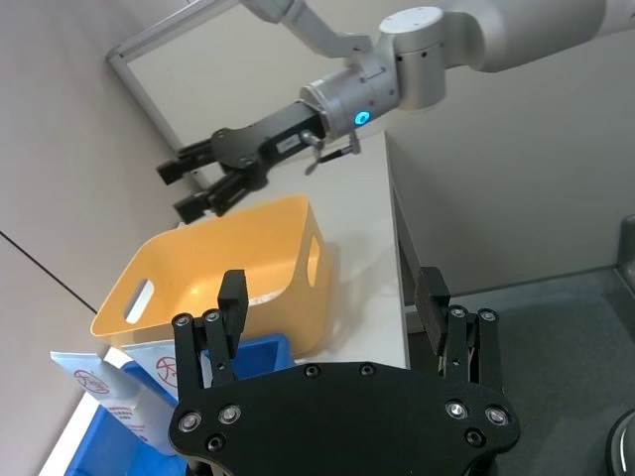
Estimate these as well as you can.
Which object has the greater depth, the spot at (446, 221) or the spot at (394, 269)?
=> the spot at (446, 221)
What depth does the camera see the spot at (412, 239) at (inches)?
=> 45.3 inches
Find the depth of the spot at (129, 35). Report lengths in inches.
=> 36.3 inches
